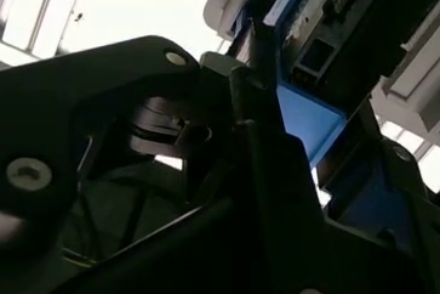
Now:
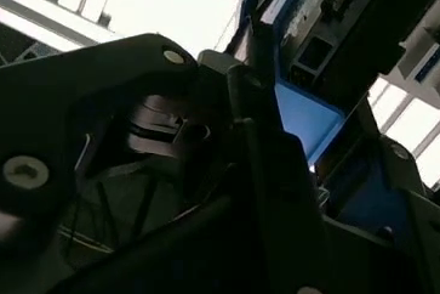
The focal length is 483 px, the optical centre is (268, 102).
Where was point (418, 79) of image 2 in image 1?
out of view
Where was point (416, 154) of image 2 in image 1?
hidden
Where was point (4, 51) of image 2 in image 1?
out of view
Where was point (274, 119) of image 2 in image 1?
on the gripper
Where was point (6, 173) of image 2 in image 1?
on the gripper
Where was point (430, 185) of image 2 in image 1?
out of view
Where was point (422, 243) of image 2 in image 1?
on the gripper
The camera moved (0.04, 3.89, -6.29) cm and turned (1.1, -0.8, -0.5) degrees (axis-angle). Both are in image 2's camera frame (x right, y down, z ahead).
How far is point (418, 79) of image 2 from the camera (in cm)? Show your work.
Same point in image 1: out of view, so can't triangulate
Depth: about 34.4 cm
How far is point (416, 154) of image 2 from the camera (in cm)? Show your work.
Same point in image 1: hidden, so can't triangulate
Depth: about 41.4 cm
